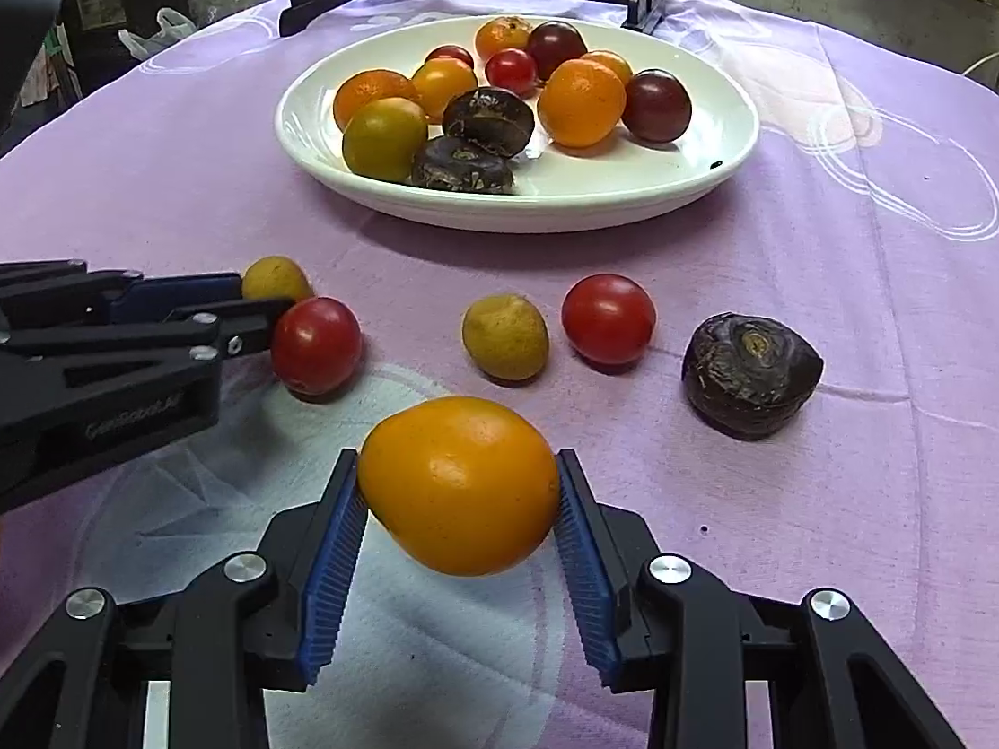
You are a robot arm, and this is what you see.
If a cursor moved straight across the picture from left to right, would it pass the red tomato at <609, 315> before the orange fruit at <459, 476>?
No
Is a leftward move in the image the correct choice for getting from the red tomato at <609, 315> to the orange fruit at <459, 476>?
Yes
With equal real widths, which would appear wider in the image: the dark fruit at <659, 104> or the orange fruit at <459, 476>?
The orange fruit
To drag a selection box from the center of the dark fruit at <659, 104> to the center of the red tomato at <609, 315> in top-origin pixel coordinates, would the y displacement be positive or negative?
Positive
